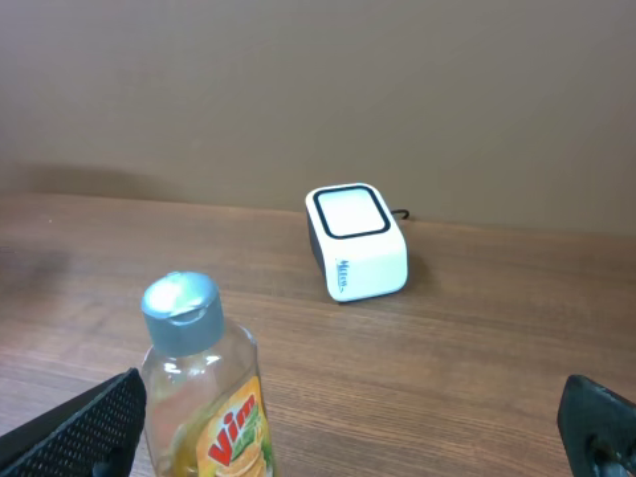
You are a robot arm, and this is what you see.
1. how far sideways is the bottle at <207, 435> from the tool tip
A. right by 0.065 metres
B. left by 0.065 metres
B. left by 0.065 metres
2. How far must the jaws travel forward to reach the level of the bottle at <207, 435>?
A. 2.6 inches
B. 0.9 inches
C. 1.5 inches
A. 2.6 inches
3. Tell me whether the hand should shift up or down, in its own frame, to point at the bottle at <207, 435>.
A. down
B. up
A. down
